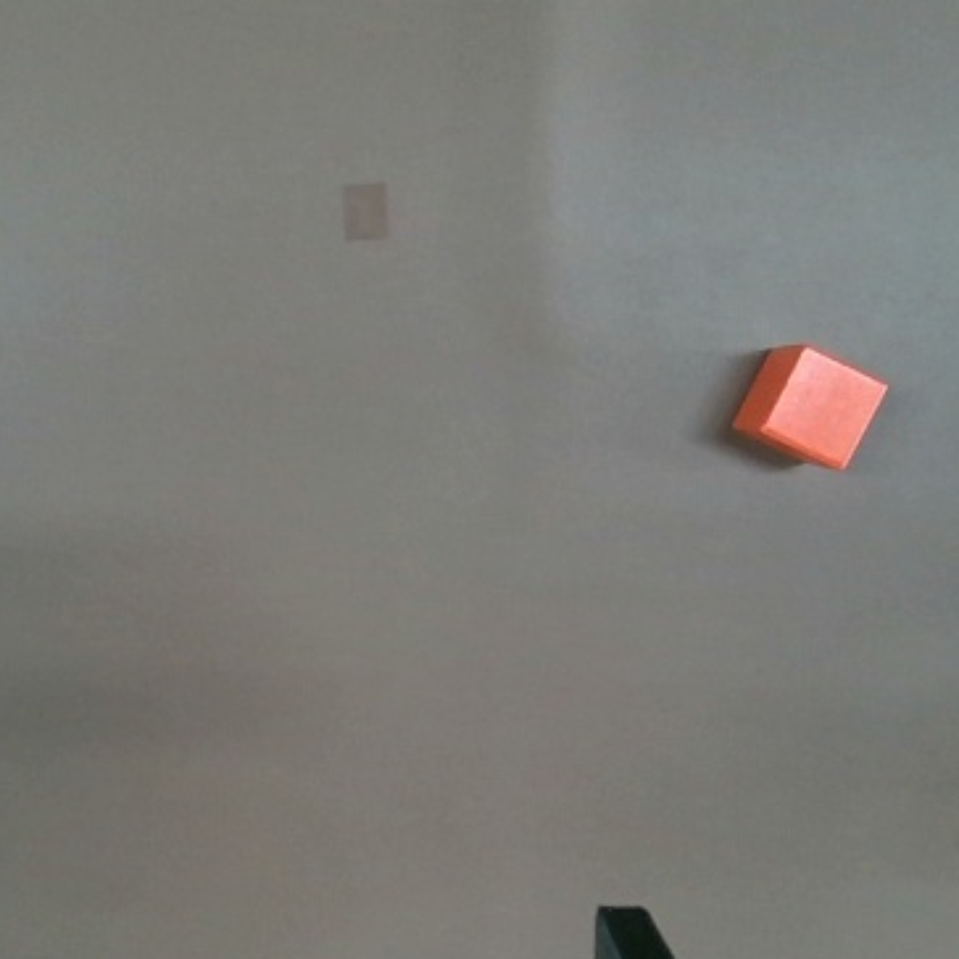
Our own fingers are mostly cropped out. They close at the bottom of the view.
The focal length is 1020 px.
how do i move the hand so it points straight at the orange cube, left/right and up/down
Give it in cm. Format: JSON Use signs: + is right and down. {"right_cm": 23.8, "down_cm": -10.0}
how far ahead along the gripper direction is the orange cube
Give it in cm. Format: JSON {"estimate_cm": 36.7}
